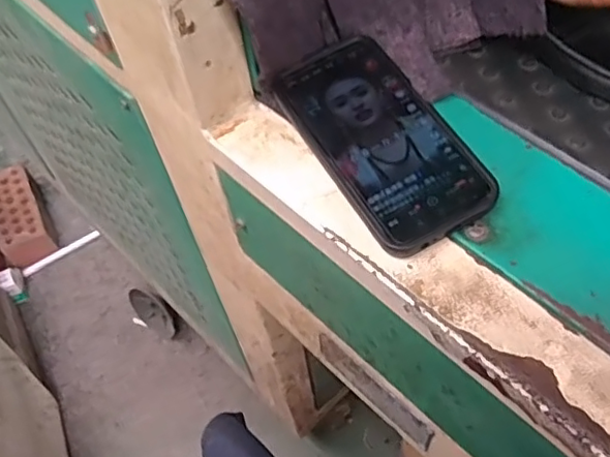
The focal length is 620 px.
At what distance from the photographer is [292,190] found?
40.6 cm

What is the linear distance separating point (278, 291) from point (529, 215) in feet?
0.821

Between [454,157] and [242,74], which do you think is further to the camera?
[242,74]

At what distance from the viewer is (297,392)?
3.014 feet

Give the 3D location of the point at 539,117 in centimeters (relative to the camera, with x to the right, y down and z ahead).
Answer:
(17.0, -7.9, 45.0)

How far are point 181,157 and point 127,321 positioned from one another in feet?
3.027

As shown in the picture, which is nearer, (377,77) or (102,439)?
(377,77)

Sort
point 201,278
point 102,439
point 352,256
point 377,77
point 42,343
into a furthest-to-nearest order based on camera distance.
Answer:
point 42,343 → point 102,439 → point 201,278 → point 377,77 → point 352,256

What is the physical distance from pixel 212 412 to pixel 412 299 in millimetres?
968

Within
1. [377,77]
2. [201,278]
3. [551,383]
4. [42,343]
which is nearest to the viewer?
[551,383]

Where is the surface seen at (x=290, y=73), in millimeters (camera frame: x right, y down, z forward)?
(-10, -107, 442)

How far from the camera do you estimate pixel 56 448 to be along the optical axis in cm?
115.9

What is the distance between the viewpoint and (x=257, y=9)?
0.361 metres

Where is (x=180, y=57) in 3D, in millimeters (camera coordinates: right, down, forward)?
(-76, -104, 388)

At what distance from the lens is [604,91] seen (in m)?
0.450

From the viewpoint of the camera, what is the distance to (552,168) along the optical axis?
0.392m

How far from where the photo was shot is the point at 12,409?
1.052 metres

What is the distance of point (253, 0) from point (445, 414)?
30.0 cm

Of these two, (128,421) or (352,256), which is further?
(128,421)

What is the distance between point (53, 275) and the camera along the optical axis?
4.727 feet

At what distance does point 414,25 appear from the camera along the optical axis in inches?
17.49

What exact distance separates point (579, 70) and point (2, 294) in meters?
1.241

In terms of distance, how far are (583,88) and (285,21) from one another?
0.751 ft
